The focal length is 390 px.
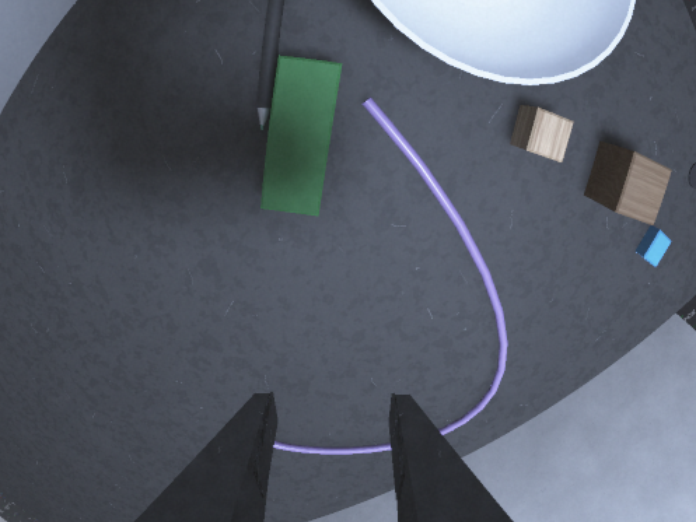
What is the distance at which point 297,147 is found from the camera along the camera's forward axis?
0.654 feet

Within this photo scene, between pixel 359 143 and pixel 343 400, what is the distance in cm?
20.3

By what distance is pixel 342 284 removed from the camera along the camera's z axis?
26.1cm

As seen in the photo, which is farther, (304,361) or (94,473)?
(94,473)

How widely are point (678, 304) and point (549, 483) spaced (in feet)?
1.165

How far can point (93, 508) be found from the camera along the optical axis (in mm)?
412

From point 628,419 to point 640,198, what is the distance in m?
0.459

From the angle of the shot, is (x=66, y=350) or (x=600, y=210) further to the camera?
(x=66, y=350)

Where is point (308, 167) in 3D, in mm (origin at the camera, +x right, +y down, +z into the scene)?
(-21, -50, 204)

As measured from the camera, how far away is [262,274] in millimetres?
257

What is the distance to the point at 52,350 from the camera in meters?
0.283

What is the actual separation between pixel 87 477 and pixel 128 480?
0.075 meters

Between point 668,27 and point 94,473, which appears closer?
point 668,27

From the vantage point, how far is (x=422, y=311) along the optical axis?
0.894 feet

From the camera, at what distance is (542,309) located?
0.277 meters

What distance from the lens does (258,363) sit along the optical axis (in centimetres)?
28.8

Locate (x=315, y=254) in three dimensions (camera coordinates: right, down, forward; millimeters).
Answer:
(-21, -5, 251)
